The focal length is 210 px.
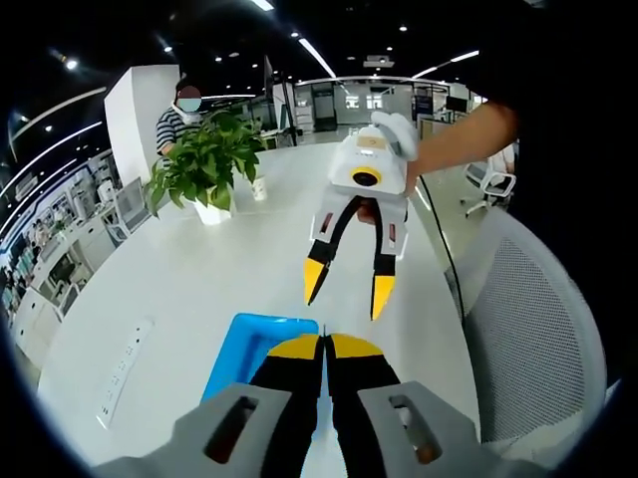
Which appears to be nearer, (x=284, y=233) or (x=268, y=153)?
(x=284, y=233)

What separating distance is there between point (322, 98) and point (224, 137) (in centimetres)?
589.9

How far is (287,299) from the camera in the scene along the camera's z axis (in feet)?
1.164

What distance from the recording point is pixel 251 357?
0.261 meters

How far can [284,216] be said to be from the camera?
606mm

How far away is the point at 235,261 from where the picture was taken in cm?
45.7

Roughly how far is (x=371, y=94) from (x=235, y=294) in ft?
20.466

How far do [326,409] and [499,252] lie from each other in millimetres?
335

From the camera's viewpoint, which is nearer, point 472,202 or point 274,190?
point 274,190

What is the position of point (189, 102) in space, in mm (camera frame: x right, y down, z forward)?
(-892, -924, 972)

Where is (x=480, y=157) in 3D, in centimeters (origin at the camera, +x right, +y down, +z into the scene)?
(25.6, -13.3, 25.1)

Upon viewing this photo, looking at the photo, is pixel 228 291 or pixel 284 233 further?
pixel 284 233

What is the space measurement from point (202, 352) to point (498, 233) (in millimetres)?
515

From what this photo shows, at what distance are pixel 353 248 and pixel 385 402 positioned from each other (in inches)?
16.04

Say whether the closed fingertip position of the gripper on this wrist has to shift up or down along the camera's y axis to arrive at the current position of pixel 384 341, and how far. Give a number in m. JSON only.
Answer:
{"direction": "down", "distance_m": 0.086}

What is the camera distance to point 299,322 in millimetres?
253

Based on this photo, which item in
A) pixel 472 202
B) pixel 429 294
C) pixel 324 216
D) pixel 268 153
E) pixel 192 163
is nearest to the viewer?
pixel 324 216

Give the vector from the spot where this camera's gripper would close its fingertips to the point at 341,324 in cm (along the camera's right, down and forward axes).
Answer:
(2.5, 7.0, 18.7)

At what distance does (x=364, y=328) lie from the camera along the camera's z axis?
0.956ft

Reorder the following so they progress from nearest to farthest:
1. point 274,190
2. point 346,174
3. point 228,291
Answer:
point 346,174 < point 228,291 < point 274,190

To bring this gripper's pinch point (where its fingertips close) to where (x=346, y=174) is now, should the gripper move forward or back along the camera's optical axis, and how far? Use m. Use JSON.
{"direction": "forward", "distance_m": 0.070}

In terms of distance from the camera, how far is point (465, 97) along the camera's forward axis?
3846mm

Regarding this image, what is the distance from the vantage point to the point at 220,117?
1.554 ft

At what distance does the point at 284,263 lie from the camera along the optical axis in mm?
435

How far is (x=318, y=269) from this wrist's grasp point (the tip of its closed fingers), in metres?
0.106

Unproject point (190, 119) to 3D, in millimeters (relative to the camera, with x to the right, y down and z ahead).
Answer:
(-852, -780, 994)

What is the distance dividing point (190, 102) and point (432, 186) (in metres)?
2.877
